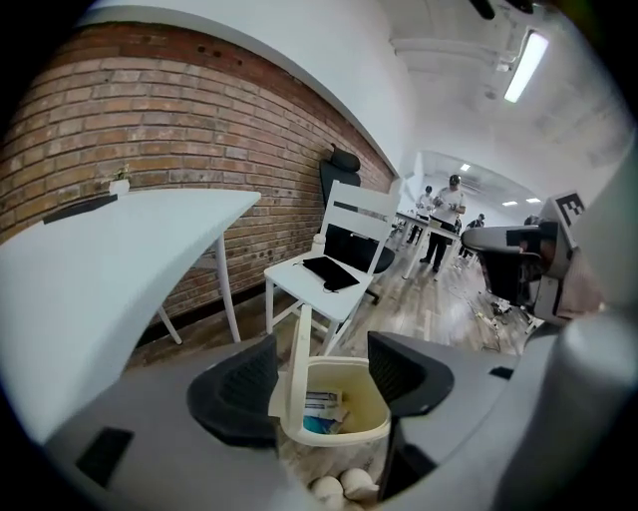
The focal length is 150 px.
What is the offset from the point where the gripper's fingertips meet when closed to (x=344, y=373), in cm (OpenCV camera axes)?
(6.6, 29.4, 28.2)

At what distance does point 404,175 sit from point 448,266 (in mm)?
2129

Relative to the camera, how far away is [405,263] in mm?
2257

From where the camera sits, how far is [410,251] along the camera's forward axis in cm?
304.2

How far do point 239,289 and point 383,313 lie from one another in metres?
1.093

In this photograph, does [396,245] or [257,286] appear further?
[396,245]

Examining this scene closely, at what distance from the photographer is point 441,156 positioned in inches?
81.11

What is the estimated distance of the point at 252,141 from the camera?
595 mm

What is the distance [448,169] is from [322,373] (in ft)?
20.821

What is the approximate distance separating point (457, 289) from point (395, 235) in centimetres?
256.1

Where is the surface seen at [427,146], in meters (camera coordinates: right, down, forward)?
(1.982, -2.110, 2.040)

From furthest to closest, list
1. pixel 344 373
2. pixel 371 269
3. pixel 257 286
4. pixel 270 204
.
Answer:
pixel 257 286 > pixel 270 204 > pixel 371 269 > pixel 344 373

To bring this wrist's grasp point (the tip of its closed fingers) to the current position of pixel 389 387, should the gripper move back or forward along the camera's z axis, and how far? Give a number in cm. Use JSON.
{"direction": "back", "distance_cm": 4.6}

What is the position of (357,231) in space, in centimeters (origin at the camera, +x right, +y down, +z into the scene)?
(19.0, -14.8, 74.8)

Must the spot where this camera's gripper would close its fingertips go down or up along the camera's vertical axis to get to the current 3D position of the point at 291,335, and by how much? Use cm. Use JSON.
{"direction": "down", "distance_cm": 38.7}

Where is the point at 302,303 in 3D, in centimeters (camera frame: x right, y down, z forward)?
(-12.2, 30.6, 101.8)

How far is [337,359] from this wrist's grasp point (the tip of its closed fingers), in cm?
34.2

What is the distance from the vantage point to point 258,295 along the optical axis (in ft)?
3.443

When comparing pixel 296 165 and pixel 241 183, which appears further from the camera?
pixel 296 165

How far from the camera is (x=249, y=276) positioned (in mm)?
957

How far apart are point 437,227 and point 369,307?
1351 mm

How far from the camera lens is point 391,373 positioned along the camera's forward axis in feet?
0.211

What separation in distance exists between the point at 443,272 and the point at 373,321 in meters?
2.227

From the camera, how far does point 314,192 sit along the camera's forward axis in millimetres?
1111

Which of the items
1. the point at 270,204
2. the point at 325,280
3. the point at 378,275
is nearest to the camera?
the point at 325,280

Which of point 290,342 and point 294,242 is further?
point 294,242

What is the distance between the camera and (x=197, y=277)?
662mm
